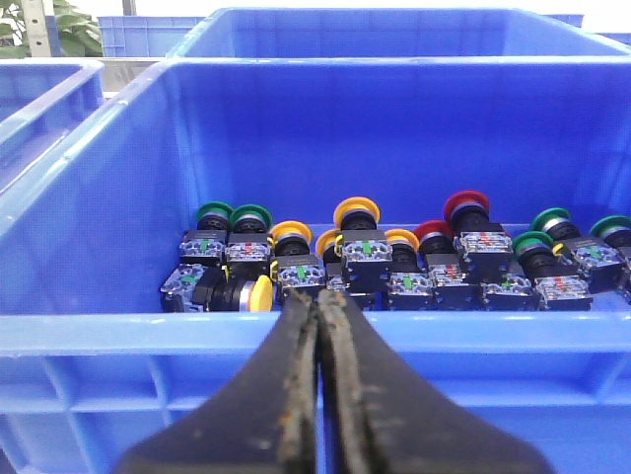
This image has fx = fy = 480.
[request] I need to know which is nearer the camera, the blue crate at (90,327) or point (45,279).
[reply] the blue crate at (90,327)
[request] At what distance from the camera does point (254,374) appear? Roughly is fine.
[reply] 9 cm
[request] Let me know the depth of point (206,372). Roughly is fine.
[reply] 16 cm
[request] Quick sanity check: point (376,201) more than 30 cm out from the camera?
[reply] yes
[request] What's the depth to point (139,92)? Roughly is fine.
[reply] 33 cm
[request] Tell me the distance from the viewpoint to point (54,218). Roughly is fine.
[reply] 22 cm
